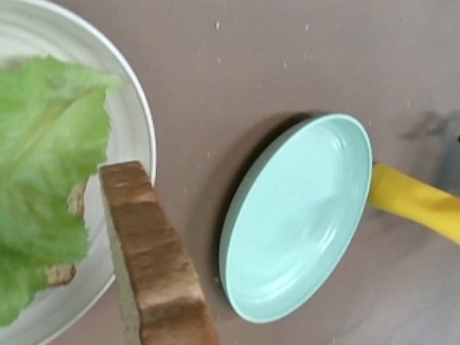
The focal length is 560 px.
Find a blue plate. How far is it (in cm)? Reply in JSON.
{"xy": [297, 207], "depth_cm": 51.0}
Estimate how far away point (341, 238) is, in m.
0.57
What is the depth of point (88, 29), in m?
0.27
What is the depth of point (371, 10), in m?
0.47
